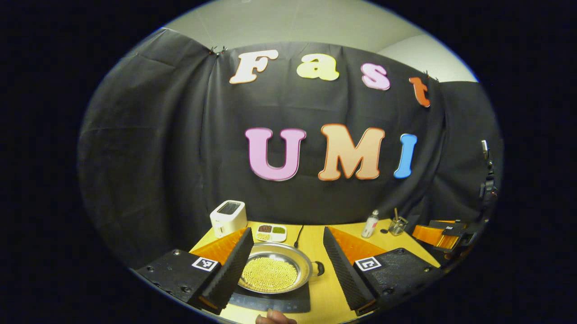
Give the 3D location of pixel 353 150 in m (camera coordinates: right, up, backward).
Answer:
(0.304, 0.077, -0.634)

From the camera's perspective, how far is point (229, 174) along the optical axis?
0.735 m

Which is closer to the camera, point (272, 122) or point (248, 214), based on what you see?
point (272, 122)

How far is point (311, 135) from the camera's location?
0.648 meters

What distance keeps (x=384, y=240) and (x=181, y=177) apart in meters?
1.135

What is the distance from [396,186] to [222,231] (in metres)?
0.975

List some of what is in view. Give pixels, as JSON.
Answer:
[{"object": "induction cooktop", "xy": [274, 302]}]

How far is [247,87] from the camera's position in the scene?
2.092 feet

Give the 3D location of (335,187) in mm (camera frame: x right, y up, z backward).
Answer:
(237, -129, -699)

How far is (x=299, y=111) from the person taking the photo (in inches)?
24.94

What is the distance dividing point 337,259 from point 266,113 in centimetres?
69.4

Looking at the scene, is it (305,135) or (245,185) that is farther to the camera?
(245,185)

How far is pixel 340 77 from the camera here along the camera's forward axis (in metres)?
0.579

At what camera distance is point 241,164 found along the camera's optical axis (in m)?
0.715

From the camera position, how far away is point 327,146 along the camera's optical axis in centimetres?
64.3

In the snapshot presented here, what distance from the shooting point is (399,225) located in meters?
0.555

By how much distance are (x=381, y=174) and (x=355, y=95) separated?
49.2cm
